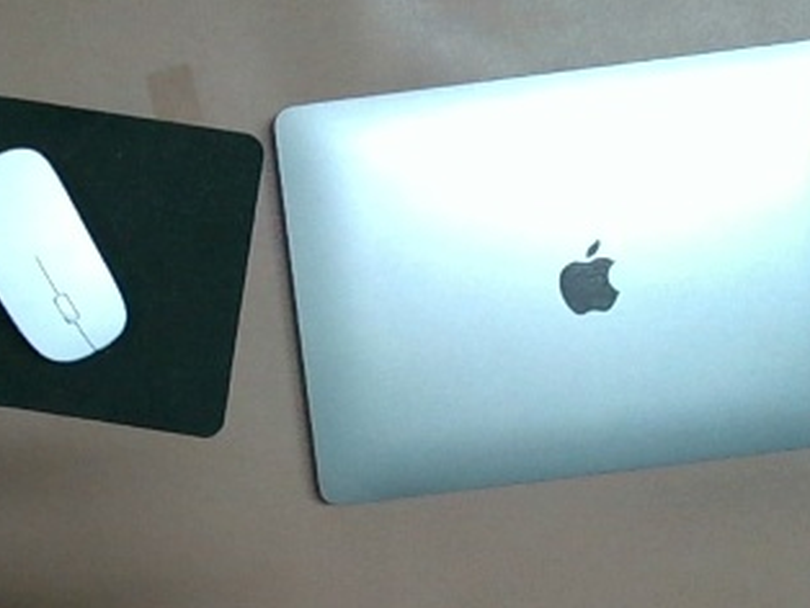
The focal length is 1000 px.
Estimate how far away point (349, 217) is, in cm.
51.8
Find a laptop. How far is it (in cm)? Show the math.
Pixel: (592, 271)
Edges: (567, 73), (616, 469)
Apparent size = √((616 - 567)² + (469 - 73)²) = 399 px
Real size ≈ 20.9 cm
Depth = focal length · real size / apparent size = 1000 · 20.9 / 399 = 52.4 cm
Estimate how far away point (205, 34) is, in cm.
51.0
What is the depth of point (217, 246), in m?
0.527
